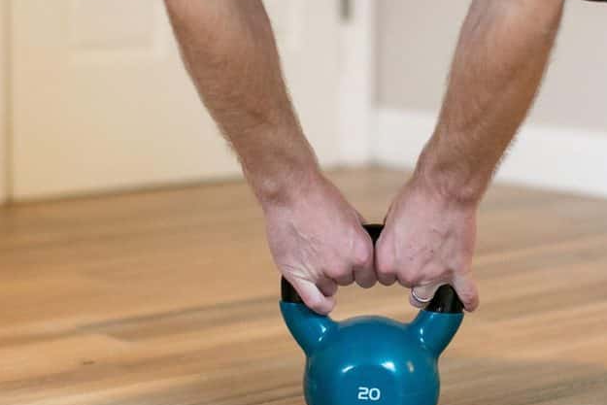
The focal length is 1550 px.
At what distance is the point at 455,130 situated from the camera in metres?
1.33

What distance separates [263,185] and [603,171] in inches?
75.6

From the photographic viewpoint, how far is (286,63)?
11.7ft

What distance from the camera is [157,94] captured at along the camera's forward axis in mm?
3298

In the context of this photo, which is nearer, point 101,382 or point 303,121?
point 101,382

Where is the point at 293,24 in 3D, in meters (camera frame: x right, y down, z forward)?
(-0.02, -0.41, 3.55)

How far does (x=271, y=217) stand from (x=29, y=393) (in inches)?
15.7

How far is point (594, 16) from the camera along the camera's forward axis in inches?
127

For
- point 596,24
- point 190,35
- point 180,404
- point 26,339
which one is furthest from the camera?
point 596,24

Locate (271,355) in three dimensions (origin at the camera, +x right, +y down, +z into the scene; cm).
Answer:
(-4, 18, 187)

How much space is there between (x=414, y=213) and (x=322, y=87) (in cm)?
222

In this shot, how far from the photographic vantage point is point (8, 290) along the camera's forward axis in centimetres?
225

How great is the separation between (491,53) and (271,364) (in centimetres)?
68

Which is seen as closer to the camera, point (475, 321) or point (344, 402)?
point (344, 402)

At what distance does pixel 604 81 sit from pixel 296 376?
65.0 inches

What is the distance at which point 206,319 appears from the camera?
2.08 metres

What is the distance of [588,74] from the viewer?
325cm

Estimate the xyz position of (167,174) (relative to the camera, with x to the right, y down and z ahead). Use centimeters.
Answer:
(-29, -6, 334)

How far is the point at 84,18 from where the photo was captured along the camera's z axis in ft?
10.4

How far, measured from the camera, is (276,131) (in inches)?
54.3

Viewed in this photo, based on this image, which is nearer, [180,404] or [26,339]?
[180,404]

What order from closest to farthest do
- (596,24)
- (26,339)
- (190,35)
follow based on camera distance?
(190,35) → (26,339) → (596,24)

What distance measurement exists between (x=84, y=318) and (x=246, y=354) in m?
0.30
